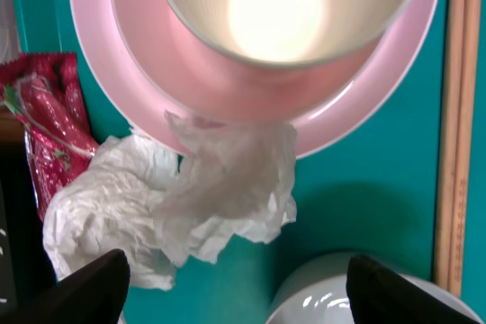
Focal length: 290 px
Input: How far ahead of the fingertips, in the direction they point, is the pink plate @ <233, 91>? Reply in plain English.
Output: I'd say 9.1 cm.
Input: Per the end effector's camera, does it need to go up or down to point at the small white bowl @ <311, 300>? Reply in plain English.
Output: Down.
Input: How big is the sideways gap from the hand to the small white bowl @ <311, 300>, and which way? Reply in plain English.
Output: It comes to 4.4 cm right.
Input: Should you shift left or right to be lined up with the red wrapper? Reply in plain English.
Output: For the red wrapper, it's left.
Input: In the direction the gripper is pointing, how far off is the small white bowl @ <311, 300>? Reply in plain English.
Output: About 5.0 cm, forward only.
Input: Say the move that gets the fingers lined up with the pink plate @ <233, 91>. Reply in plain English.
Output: Shift it 0.3 cm left and 3.6 cm up.
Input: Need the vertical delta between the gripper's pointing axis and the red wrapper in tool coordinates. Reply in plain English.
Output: Approximately 4.1 cm up.
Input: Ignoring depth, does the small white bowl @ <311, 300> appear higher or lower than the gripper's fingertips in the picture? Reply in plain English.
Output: In the picture, the small white bowl @ <311, 300> appears lower than the gripper's fingertips.
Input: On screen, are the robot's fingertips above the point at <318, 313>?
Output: Yes.
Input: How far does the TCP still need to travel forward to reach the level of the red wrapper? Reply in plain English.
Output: The red wrapper: 9.6 cm.
